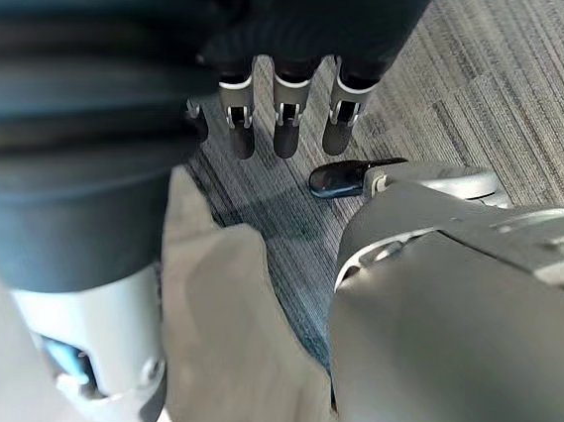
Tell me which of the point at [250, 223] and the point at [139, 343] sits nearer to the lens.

point at [139, 343]

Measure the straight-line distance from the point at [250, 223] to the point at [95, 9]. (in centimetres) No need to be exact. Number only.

61

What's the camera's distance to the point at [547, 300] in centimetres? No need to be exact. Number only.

8

